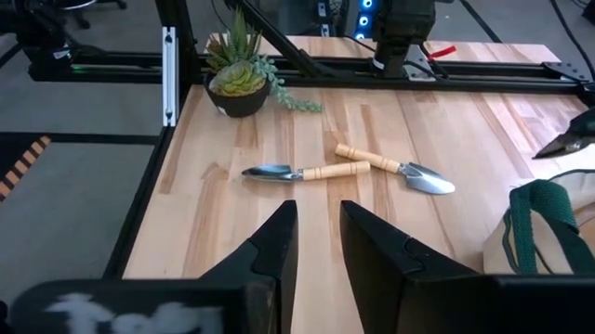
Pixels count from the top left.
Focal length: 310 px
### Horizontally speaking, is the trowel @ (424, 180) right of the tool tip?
yes

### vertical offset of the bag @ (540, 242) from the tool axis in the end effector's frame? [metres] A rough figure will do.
0.08 metres down

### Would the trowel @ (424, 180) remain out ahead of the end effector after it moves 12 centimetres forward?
yes

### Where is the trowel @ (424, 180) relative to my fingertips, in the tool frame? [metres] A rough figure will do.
0.17 metres to the right / 0.11 metres down / 0.29 metres forward

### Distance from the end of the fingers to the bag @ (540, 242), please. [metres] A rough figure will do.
around 0.23 metres

